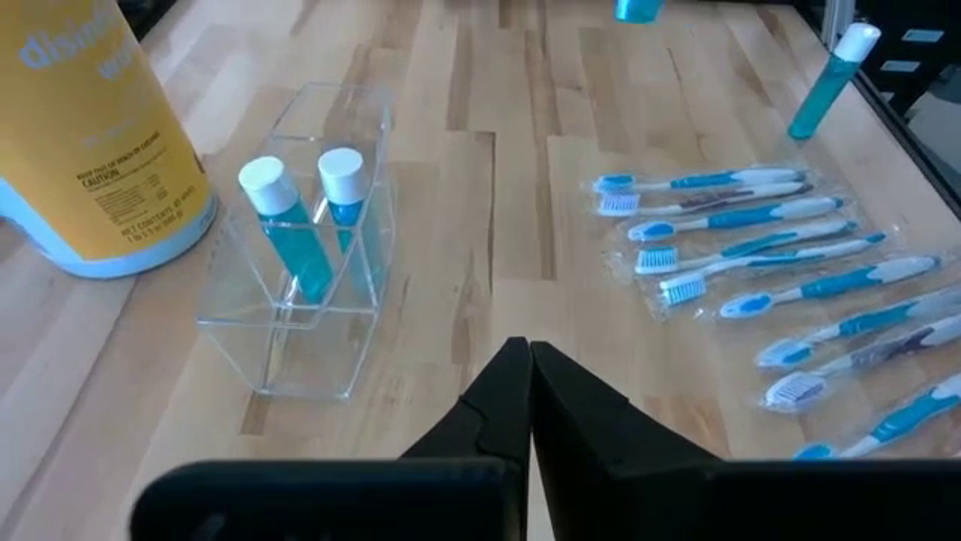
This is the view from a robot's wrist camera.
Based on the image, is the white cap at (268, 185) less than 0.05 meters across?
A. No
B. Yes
B. Yes

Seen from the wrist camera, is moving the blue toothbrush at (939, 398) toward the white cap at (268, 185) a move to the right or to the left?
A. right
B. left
B. left

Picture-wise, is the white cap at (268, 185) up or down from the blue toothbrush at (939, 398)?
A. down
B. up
B. up

